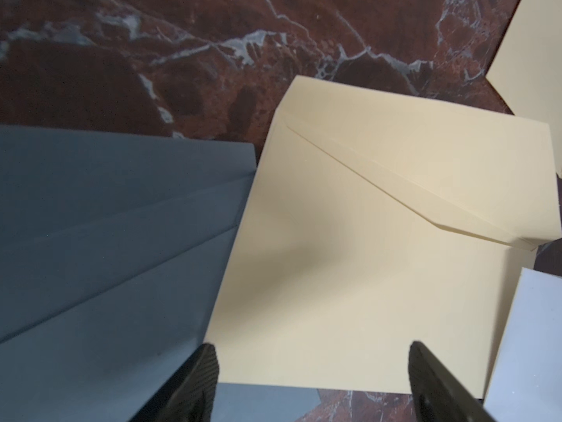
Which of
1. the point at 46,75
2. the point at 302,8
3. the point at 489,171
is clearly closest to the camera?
the point at 46,75

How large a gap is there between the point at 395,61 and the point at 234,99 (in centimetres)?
8.9

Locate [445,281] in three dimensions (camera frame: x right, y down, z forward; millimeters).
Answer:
(100, 40, 149)

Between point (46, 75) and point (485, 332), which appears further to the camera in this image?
point (485, 332)

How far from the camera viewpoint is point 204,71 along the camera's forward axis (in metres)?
0.109

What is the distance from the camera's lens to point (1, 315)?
0.096 metres

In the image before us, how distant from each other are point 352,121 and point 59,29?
4.43 inches

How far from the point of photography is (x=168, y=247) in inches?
4.23

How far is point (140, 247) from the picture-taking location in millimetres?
105

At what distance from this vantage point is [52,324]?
0.099 meters

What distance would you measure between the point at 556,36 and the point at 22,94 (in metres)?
0.314

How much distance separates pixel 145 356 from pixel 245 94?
10.4 centimetres

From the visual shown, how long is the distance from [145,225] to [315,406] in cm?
11.2

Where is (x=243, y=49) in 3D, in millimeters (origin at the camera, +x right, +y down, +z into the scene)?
(-15, -64, 113)

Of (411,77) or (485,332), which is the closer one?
(411,77)

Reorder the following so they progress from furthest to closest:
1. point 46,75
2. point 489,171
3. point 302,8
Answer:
point 489,171 > point 302,8 > point 46,75

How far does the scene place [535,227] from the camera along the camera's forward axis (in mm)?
176

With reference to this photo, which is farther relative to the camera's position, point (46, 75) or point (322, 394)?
point (322, 394)

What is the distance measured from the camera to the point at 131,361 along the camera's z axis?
4.19 inches

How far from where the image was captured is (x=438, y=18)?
141 millimetres

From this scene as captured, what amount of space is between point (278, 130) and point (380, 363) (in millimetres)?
127

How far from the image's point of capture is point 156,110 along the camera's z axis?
0.106m

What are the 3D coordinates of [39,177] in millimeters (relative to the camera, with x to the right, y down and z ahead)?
(-78, -10, 97)
